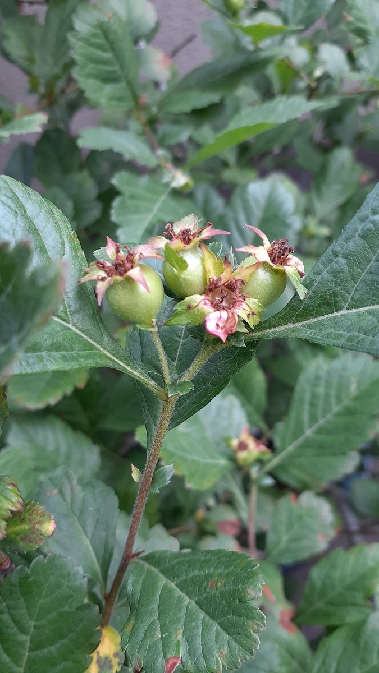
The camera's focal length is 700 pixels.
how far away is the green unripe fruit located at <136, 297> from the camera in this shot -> 119 mm.
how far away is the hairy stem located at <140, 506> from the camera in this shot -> 138 mm.
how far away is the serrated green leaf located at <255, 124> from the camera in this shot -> 199 mm.
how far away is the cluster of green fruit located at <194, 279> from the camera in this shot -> 120 mm.
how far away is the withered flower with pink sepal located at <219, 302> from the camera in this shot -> 119 mm.
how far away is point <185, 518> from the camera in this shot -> 266 mm.
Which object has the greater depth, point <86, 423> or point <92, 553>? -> Point <86, 423>.
